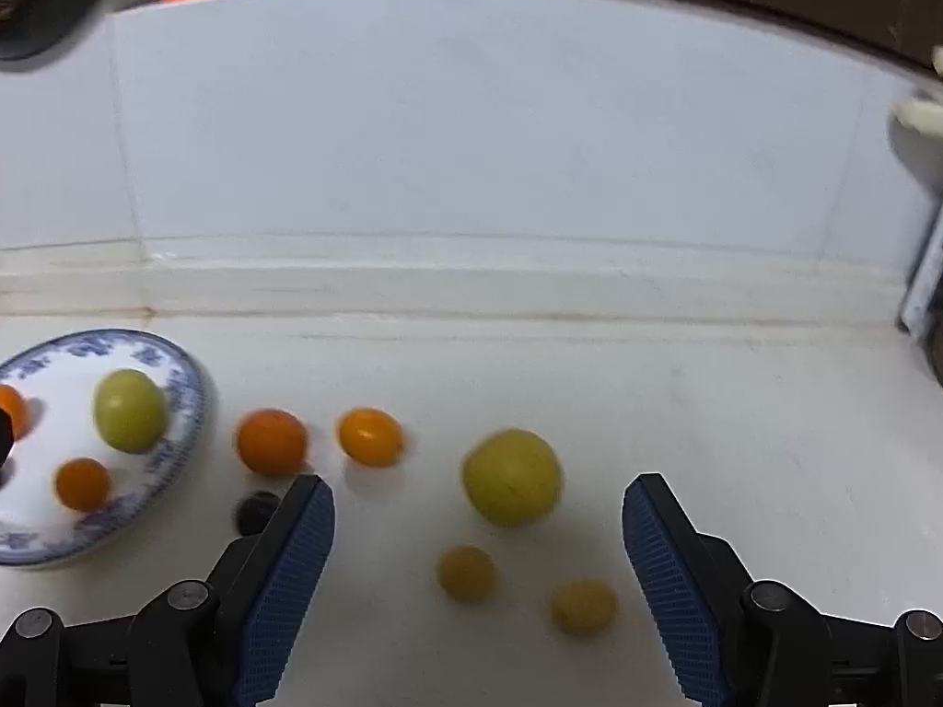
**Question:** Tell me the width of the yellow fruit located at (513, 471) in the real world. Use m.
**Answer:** ~0.045 m.

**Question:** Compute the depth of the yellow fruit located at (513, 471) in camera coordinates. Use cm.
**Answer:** ~25.3 cm.

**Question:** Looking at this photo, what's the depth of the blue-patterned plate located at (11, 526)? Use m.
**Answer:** ~0.222 m.

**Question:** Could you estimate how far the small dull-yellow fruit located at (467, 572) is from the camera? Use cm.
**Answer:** ~22.9 cm.

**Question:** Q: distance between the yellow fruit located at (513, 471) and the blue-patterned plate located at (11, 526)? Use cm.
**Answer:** ~28.1 cm.

